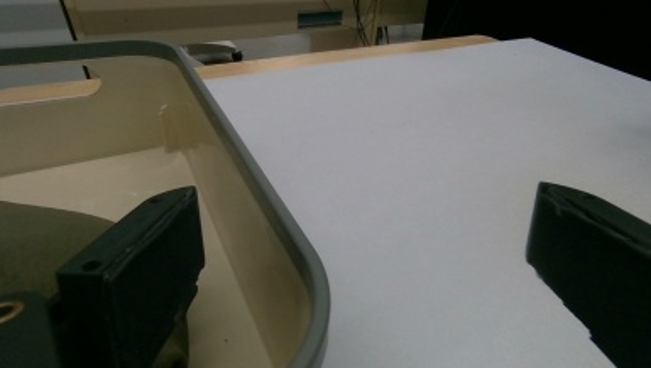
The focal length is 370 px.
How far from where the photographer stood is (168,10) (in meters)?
1.28

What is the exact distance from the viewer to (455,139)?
0.36 meters

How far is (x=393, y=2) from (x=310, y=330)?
6.015 feet

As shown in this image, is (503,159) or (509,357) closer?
(509,357)

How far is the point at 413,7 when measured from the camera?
1.75 metres

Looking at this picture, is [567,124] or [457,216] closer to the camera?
[457,216]

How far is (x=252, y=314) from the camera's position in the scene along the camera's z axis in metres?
0.19

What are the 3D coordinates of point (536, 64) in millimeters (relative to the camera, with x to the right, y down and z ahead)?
(319, -180, 547)

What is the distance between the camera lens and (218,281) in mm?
206

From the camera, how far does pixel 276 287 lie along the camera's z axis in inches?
5.82

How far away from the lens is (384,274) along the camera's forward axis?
222 millimetres

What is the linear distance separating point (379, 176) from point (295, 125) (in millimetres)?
104

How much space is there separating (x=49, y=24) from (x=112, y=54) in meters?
1.17

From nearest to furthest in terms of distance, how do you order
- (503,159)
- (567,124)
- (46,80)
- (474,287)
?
1. (474,287)
2. (503,159)
3. (567,124)
4. (46,80)

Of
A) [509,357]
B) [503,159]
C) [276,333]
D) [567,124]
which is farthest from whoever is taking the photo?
[567,124]

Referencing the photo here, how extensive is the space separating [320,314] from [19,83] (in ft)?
4.83

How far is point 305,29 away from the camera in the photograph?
1568mm

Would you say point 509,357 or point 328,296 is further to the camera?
point 509,357

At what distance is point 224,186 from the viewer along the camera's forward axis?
0.19 m

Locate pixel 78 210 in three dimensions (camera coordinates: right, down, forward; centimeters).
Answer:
(-16.4, 1.7, 24.2)

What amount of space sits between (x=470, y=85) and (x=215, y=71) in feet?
1.10

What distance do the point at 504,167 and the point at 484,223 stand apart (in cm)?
8.4

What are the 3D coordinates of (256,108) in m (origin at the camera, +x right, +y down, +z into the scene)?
(-0.071, -0.077, 0.376)
